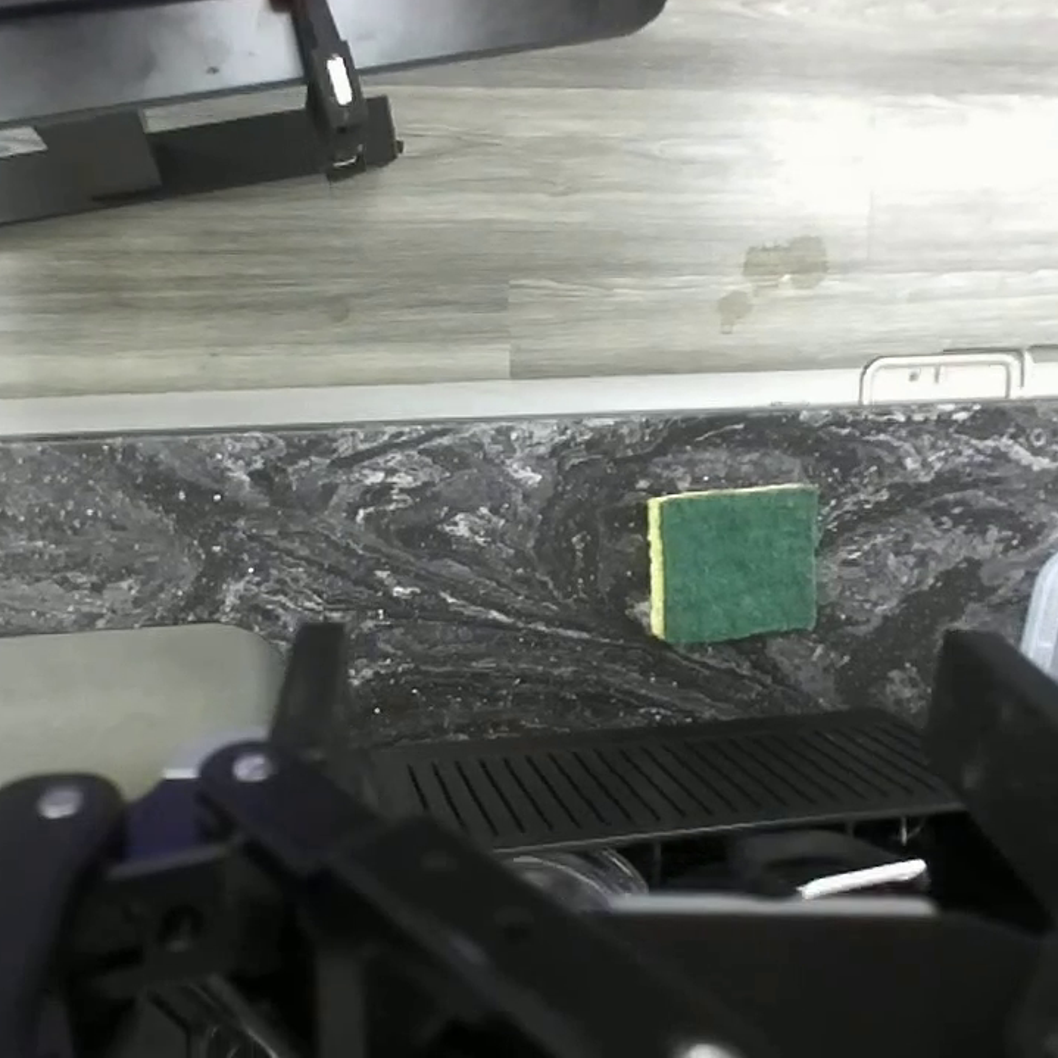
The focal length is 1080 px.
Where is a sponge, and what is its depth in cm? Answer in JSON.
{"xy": [733, 537], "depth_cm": 52.4}
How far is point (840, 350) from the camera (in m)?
1.52
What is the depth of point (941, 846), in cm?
39.3
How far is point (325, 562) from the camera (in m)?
0.50
